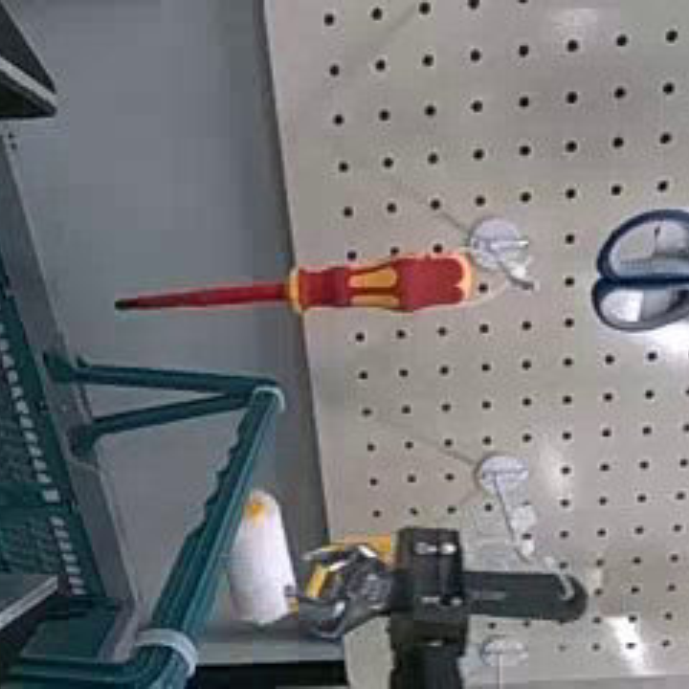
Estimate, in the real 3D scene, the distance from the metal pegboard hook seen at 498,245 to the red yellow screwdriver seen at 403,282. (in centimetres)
10.9 cm
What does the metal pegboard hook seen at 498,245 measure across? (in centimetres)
3.2 cm
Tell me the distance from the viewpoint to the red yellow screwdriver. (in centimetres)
33.4 cm
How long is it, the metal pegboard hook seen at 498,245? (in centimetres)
4.4 cm
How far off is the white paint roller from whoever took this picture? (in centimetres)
38.6 cm
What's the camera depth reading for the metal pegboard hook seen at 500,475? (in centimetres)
46.9 cm
